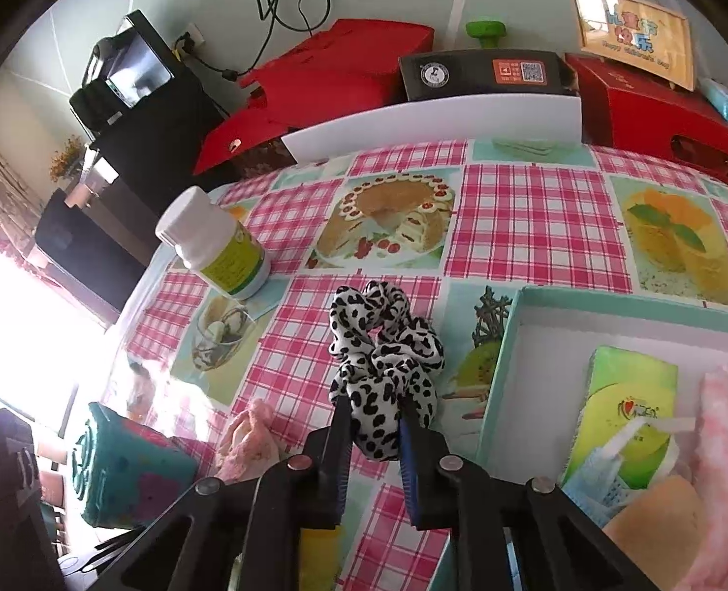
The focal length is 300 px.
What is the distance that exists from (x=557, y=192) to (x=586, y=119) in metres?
0.217

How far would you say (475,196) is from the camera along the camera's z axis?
0.710ft

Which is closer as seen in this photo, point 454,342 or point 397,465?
point 397,465

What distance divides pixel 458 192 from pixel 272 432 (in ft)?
0.726

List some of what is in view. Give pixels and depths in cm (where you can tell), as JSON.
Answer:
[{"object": "green tissue pack", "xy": [626, 412]}, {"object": "black-and-white spotted scrunchie", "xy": [383, 342], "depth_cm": 13.4}]

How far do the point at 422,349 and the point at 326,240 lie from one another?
15.5cm

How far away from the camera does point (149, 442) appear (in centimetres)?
14.9

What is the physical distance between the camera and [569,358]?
122mm

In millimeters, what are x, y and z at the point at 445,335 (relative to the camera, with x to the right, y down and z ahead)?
(45, 22, 163)

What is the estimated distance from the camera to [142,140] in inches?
18.84

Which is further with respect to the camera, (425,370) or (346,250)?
(346,250)

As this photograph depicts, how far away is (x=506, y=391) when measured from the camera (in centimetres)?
12.7

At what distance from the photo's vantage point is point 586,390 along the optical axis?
101 mm

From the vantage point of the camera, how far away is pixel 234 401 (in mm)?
195

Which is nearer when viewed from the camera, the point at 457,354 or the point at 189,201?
the point at 457,354

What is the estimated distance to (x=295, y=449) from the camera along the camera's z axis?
0.156 metres

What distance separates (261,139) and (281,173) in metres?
0.140

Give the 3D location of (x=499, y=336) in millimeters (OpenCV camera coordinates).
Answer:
(72, 21, 149)
